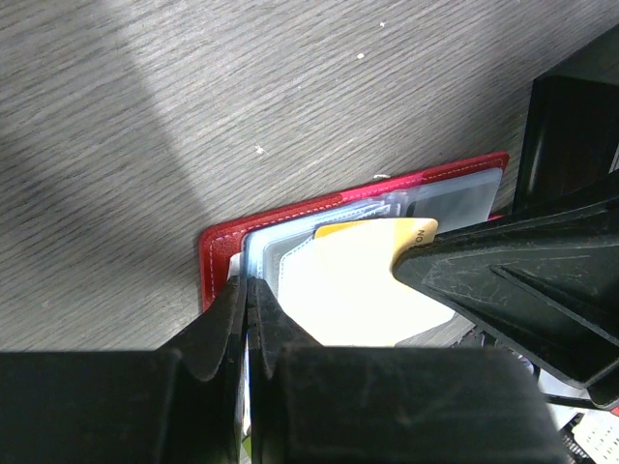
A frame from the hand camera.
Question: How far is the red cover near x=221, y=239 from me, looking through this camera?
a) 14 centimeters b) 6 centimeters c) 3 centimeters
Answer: a

